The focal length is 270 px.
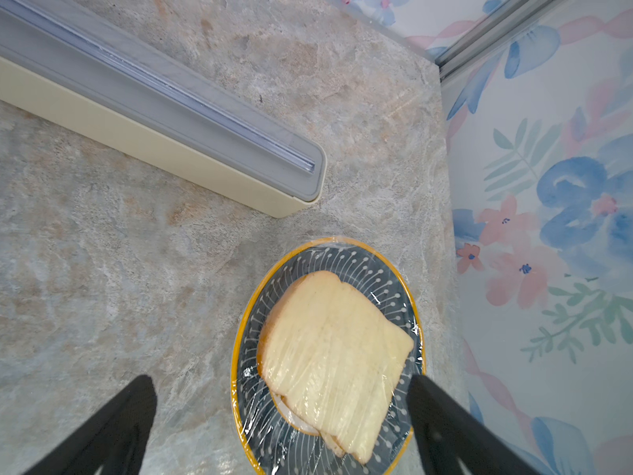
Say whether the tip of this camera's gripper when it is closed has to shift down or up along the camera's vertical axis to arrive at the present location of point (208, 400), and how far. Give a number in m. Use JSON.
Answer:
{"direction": "down", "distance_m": 0.079}

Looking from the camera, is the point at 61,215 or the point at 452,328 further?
the point at 452,328

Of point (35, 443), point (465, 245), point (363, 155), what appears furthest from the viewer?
point (465, 245)

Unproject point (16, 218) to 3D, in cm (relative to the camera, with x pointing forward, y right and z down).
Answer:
(16.2, -20.9, -1.2)

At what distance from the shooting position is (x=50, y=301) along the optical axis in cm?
16.7

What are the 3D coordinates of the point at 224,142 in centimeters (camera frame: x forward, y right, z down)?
(19.5, -7.0, -6.7)

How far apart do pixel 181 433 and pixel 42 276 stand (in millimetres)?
153

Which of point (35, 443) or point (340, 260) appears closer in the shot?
point (35, 443)

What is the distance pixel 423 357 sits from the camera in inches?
13.28

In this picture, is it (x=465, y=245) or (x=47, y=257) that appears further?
(x=465, y=245)

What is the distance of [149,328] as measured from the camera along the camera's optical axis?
0.200 meters

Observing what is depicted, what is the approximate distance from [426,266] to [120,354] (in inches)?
15.32

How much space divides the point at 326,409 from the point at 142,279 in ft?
0.622

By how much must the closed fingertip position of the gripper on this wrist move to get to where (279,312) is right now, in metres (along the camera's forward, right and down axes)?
(0.128, -0.022, 0.009)

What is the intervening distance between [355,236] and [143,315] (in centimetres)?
24.4

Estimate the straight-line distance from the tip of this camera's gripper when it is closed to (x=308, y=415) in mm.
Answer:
160

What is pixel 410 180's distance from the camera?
1.409ft

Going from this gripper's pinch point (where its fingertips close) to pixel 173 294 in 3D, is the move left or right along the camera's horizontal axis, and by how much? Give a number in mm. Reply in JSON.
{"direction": "left", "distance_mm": 112}

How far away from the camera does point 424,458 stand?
0.090 metres

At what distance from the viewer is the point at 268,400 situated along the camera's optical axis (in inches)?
8.85

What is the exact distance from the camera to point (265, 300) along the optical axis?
22.5cm

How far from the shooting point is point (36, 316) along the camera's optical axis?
0.162m

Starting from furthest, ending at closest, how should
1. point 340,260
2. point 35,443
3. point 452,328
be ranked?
point 452,328
point 340,260
point 35,443

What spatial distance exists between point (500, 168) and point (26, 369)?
1.893ft

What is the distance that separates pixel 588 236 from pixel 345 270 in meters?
0.302

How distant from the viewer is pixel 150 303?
203 mm

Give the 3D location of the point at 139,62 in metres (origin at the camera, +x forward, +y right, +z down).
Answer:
(0.162, -0.117, -0.107)
